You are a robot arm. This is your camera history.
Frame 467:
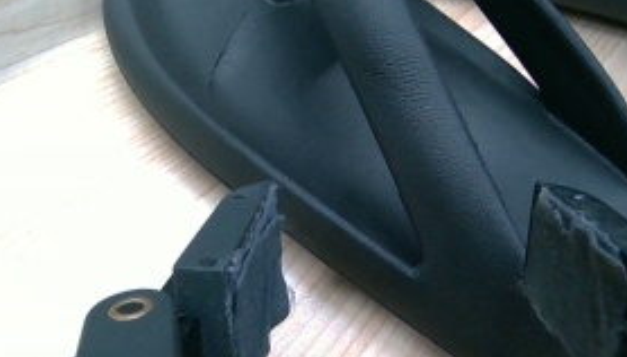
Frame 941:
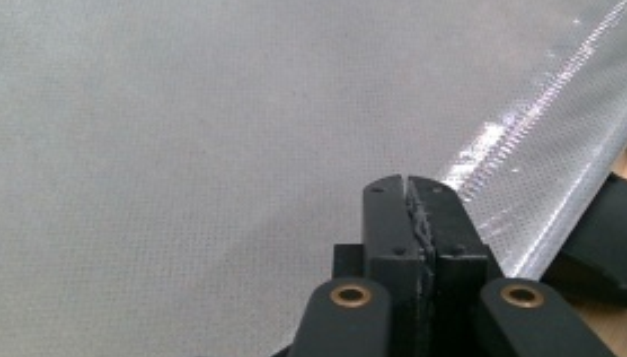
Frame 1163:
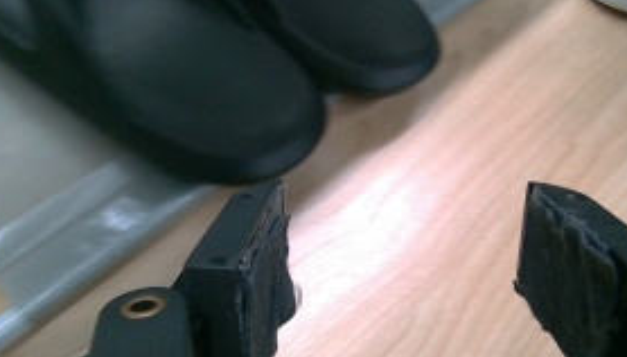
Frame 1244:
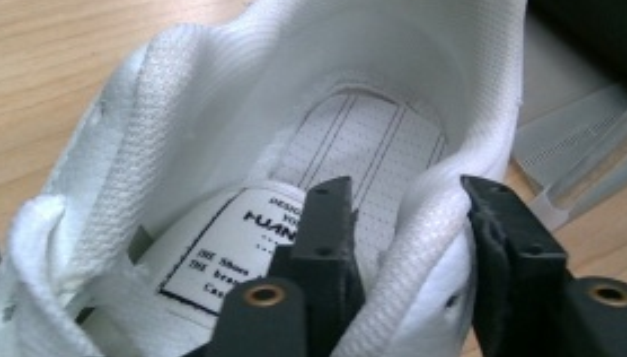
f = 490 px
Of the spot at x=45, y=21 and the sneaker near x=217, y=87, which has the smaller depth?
the sneaker near x=217, y=87
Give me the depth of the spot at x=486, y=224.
83mm
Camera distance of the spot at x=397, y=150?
167mm
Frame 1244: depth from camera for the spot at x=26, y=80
200mm
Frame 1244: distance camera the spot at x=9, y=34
211mm
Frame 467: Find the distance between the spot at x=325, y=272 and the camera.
161mm
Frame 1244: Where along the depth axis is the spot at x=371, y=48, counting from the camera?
164mm
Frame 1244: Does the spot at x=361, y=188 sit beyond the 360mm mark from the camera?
nope
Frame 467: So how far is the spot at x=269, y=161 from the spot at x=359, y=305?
55mm
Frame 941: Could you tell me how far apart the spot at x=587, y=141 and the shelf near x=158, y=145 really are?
124mm
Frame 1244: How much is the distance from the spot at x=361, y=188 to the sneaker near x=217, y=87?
65mm
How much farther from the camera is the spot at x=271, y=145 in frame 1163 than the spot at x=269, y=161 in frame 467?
66mm
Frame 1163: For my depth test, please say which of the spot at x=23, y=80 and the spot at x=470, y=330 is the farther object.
the spot at x=23, y=80
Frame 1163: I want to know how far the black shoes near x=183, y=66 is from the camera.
245mm
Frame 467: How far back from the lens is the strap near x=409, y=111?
131mm
